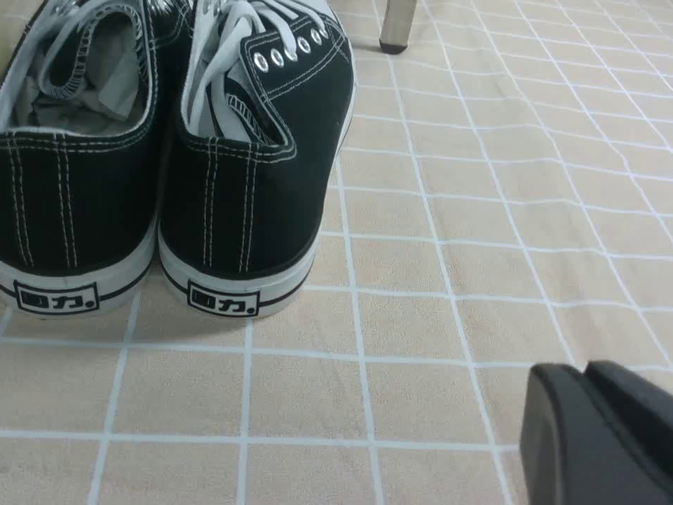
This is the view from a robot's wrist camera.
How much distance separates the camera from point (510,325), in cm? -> Approximately 29.9 cm
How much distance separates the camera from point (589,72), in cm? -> Approximately 51.3 cm
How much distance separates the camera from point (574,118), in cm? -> Approximately 45.6 cm
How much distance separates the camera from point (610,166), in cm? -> Approximately 41.5 cm
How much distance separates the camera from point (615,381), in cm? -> Approximately 10.0 cm
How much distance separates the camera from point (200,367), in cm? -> Approximately 25.4 cm
